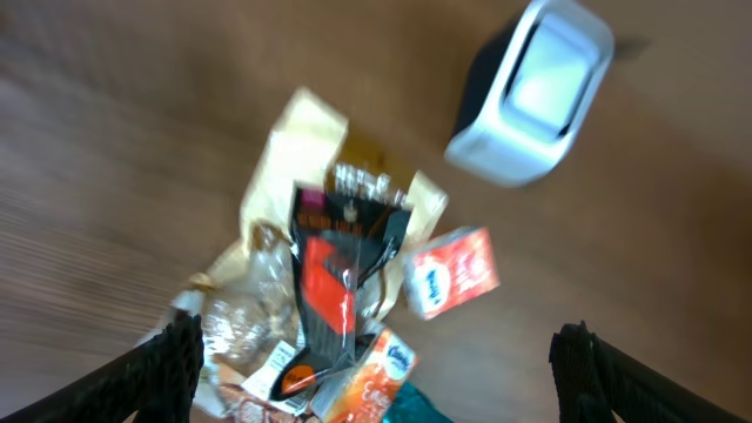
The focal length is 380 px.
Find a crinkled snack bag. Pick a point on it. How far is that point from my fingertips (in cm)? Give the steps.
Where the fingertips would meet: at (373, 347), depth ≈ 9.5 cm
Crinkled snack bag: at (450, 269), depth ≈ 30.1 cm
Ahead = object depth - fingertip depth = 30.1 - 9.5 = 20.6 cm
Right of the fingertips ≈ 5.9 cm
Down from the fingertips ≈ 1.1 cm
Straight-line distance = √(ahead² + right² + down²) = √(20.6² + 5.9² + 1.1²) = 21.5 cm
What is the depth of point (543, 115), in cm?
30.2
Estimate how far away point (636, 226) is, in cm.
43.6
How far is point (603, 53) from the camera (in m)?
0.309
